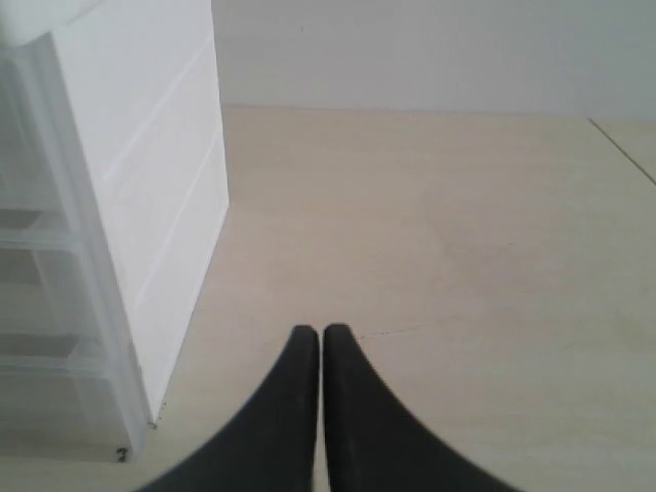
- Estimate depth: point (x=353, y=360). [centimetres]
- Maybe 9.7 cm.
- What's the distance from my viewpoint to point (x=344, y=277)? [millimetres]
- 377 mm or so.
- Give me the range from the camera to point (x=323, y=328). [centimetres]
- That's 33.3 cm.
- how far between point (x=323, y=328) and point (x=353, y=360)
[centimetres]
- Just about 23.9 cm.
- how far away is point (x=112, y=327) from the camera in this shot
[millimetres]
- About 223 mm from the camera.
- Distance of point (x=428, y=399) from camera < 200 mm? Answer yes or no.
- no
